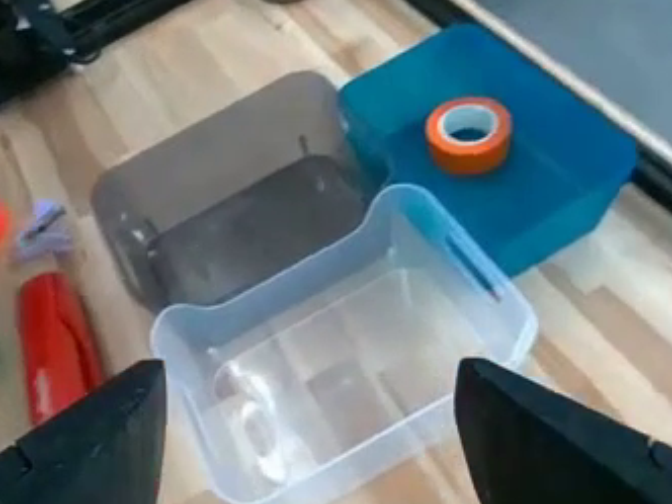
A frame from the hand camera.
### camera to the spot at pixel (369, 264) distance pls
Answer in m. A rough figure will do.
approximately 0.48 m

### I'd like to know the distance between the spot at pixel (606, 458) and the spot at pixel (555, 219). Answer in m. A rough figure will do.
approximately 0.37 m

### Between the spot at pixel (369, 264) and the spot at pixel (1, 31), how far is it (m)? A rough figure will do.
approximately 0.47 m

### What's the range from the camera to the spot at pixel (272, 337) (m)? A rough figure will do.
approximately 0.47 m

### quick q: the spot at pixel (332, 500) farther from cam than the spot at pixel (606, 458)?
yes

### Please tell me whether the spot at pixel (1, 31) or the spot at pixel (330, 492) is farther from the camera.
the spot at pixel (1, 31)

### Tell me the distance from the camera to the spot at pixel (555, 219). Answer in m. A rough figure will do.
approximately 0.43 m

